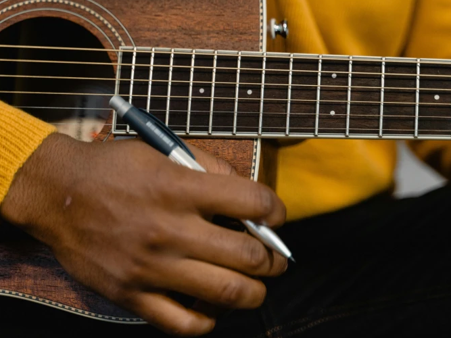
* **the metal fret wire at pixel [132, 80]–the pen clip at pixel [169, 132] distance:** 8.0 centimetres.
* **the metal fret wire at pixel [132, 80] depth (from camera):** 43.9 centimetres.
* **the ballpoint pen at pixel [183, 159] depth from viewpoint:** 37.1 centimetres.
* **camera depth of the pen clip at pixel [169, 132]:** 37.7 centimetres.
* **closest between point [125, 286] and point [55, 277]:** Point [125, 286].
* **distance camera to point [72, 87]:** 51.4 centimetres.
* **camera depth of point [317, 74]:** 43.6 centimetres.
